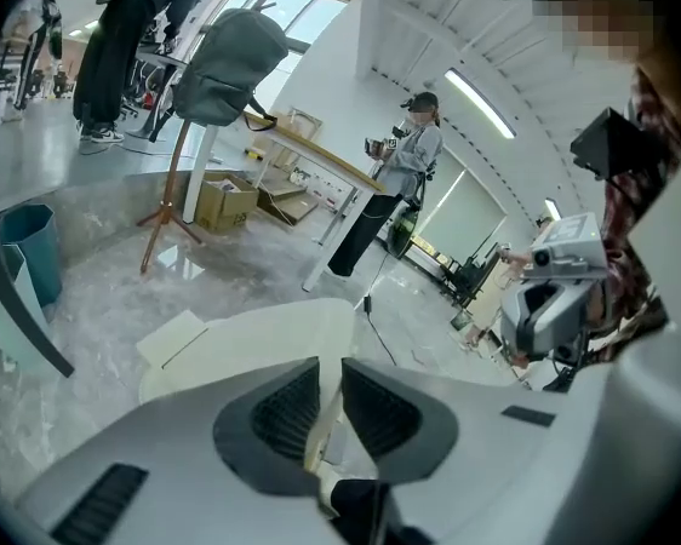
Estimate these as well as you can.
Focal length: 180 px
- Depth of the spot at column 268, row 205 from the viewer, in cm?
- That's 180.4cm.
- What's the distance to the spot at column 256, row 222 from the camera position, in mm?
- The camera is 1510mm from the spot at column 256, row 222.
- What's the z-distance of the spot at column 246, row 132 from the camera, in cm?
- The depth is 281.5cm.
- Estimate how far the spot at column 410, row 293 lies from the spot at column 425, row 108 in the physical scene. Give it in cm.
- It comes to 192.8cm.
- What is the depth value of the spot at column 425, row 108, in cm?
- It's 90.0cm away.
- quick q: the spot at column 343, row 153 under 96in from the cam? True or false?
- False
